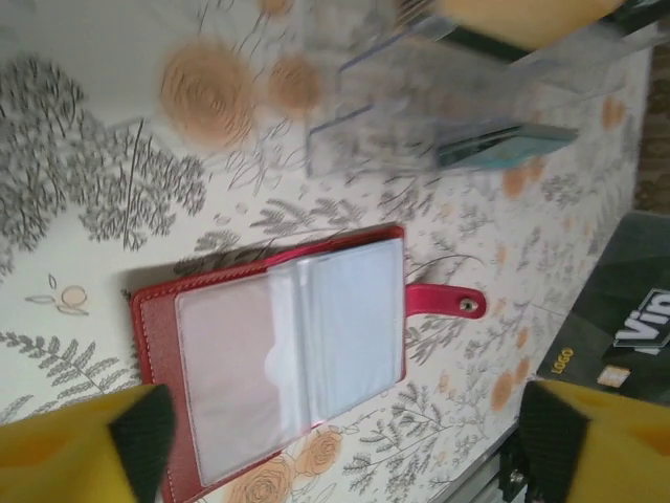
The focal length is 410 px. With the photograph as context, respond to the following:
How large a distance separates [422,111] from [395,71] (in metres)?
0.032

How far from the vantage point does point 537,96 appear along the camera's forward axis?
0.341m

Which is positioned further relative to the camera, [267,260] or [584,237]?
[584,237]

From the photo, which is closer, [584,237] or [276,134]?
[276,134]

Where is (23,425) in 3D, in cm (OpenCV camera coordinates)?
(-5.5, 3.0, 7.1)

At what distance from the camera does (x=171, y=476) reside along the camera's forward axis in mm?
172

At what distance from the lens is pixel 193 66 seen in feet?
0.517

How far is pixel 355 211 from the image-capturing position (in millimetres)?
225

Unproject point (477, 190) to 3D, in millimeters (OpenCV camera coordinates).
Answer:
(104, -46, 304)

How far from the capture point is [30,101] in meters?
0.127

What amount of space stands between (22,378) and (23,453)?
87 mm

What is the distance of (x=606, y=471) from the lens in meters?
0.064

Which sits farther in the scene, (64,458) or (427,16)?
(427,16)

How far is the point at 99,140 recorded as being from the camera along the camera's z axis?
0.141 metres

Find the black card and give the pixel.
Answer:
(618, 305)

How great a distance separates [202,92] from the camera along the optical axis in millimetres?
161

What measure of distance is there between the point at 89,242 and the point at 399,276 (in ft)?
0.541

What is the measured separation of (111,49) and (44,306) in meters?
0.091
